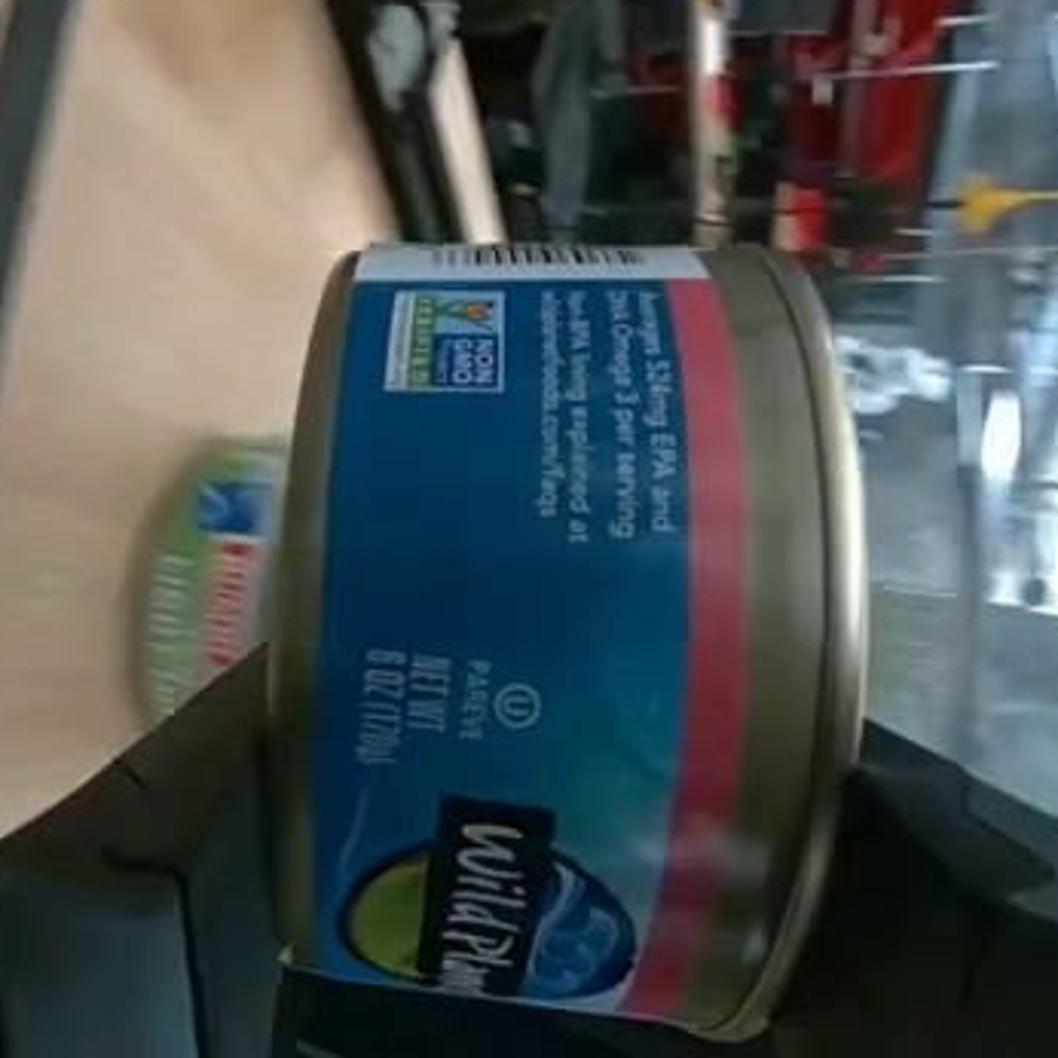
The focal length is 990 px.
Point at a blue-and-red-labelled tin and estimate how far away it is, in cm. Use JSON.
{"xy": [573, 646], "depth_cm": 7.8}
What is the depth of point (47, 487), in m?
0.184
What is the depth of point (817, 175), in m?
4.305
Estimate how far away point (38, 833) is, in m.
0.064
